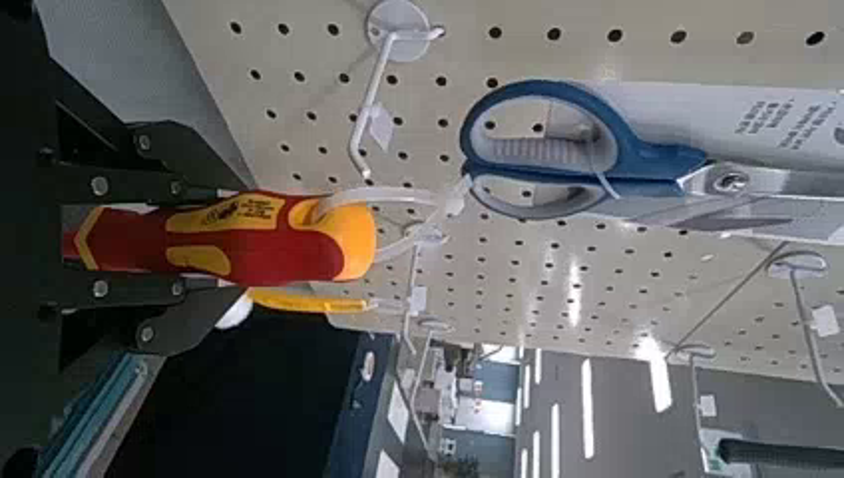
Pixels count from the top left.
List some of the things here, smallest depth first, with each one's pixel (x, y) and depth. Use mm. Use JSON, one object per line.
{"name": "blue-handled scissors", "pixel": [622, 164], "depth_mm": 157}
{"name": "white metal hook", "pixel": [795, 265], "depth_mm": 317}
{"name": "yellow tool", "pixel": [281, 299], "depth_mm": 330}
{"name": "white metal hook", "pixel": [689, 353], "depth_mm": 461}

